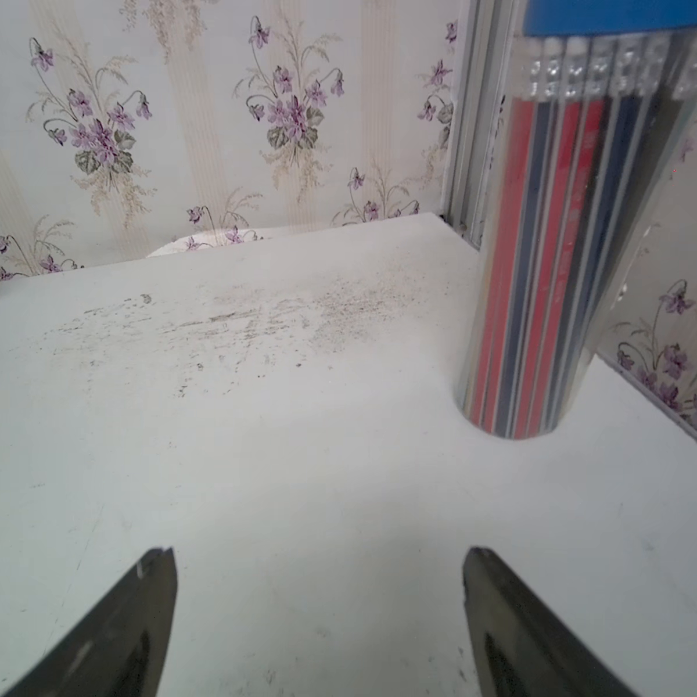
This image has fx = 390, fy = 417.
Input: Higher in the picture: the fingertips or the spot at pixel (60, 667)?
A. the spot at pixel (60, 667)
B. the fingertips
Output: B
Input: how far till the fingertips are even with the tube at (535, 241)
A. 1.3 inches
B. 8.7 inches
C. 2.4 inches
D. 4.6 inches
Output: D
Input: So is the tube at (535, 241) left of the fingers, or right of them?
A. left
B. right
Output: B
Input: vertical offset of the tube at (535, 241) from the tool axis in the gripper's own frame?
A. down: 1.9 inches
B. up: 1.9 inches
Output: B
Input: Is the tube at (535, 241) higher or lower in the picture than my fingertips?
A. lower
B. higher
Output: B
